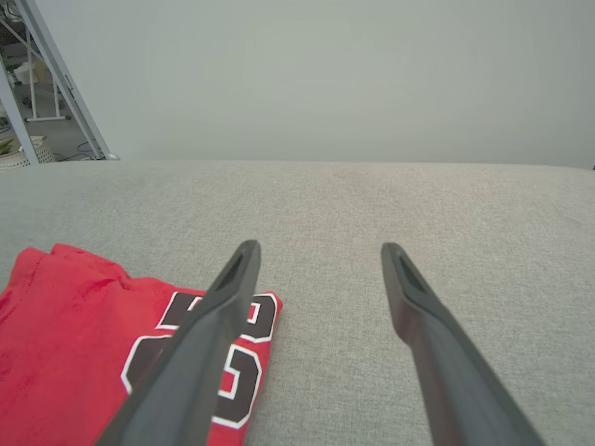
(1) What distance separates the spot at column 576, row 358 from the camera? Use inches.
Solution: 7.6 inches
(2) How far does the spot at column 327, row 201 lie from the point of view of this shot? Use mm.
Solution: 360 millimetres
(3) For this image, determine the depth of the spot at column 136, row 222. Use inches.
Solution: 14.2 inches
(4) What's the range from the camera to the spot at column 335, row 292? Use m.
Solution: 0.253 metres
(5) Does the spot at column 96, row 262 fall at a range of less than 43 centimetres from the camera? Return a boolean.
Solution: true
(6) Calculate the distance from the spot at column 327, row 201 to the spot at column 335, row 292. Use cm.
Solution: 13.6 centimetres
